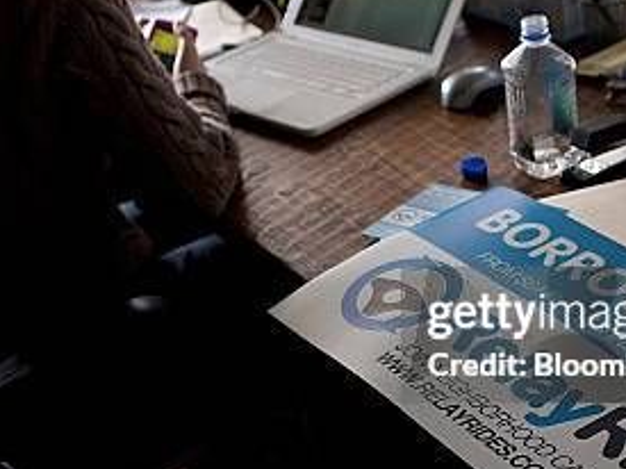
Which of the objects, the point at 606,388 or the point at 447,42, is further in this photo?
the point at 447,42

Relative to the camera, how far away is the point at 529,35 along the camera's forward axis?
51.5 inches

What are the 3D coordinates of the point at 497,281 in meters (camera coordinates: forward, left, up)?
(1.08, -0.17, -0.04)

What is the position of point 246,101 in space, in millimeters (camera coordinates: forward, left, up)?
(1556, 90, 182)

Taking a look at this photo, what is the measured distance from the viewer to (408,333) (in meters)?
1.04

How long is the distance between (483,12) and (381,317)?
30.4 inches

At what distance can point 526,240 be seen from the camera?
1138 mm

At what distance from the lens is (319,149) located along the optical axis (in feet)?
4.73

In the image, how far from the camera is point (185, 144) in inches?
51.9

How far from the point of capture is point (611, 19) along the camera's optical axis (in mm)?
1596

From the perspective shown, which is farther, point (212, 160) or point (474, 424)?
point (212, 160)

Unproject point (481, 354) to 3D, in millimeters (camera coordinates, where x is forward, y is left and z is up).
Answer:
(1002, -145, -103)

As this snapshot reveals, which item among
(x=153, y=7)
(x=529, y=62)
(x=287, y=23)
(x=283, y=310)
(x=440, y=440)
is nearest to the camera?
(x=440, y=440)

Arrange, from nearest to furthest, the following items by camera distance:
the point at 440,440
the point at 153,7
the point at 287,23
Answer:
the point at 440,440 → the point at 287,23 → the point at 153,7

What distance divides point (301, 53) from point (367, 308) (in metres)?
0.66

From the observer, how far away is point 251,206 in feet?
4.40

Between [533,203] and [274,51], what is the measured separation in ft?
2.00

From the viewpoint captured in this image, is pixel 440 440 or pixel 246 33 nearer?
pixel 440 440

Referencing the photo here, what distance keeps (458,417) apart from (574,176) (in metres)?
0.43

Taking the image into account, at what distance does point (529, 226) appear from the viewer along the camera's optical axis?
1159 millimetres

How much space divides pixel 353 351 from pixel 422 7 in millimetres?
681

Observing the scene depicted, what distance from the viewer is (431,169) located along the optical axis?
1.34 metres

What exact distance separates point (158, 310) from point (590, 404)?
1.98ft
